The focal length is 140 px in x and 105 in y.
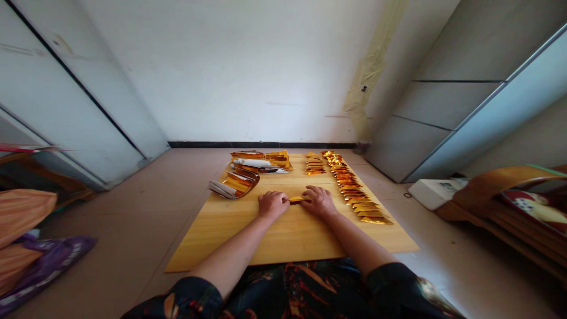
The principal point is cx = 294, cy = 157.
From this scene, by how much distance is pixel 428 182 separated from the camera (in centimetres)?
115.1

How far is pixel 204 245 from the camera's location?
342mm

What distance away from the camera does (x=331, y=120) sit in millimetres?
1754

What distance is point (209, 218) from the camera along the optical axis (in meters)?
0.404

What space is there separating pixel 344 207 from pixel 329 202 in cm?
8.7

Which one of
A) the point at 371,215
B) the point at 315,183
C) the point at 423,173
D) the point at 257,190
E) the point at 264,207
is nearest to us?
the point at 264,207

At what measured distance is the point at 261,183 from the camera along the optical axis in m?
0.561

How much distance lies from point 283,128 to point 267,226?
1.544 m

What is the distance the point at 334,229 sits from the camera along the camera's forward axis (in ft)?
1.174

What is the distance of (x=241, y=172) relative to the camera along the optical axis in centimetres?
53.3

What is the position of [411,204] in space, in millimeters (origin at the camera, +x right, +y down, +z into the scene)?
(981, 527, 1168)

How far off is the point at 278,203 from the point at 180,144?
6.488ft

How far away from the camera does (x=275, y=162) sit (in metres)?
0.678

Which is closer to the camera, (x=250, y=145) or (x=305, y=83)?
(x=305, y=83)

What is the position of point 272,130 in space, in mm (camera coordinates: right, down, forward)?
(-273, -439, 1715)

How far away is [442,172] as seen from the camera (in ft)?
4.614

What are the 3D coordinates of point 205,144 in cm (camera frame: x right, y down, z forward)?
(-112.4, -21.7, 175.3)

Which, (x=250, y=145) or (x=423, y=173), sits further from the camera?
(x=250, y=145)

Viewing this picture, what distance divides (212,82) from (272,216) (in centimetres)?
168.3

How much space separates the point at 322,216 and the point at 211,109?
5.513 ft

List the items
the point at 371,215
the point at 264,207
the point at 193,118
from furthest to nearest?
the point at 193,118 > the point at 371,215 > the point at 264,207

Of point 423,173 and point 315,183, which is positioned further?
point 423,173

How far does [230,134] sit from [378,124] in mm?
1754
